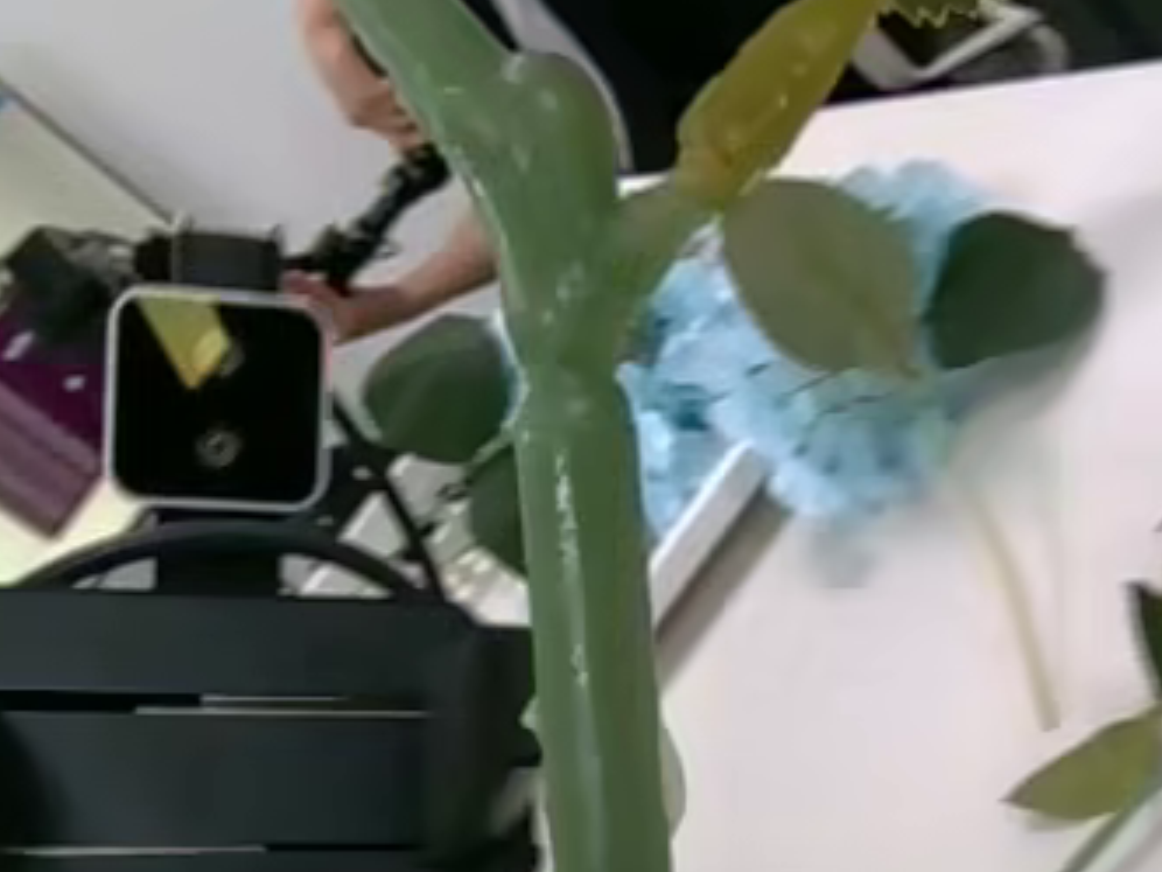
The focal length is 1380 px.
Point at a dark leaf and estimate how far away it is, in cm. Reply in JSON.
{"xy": [992, 288], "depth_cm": 64.6}
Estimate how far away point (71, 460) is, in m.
2.089
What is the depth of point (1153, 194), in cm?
65.1
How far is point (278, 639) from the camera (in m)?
0.255
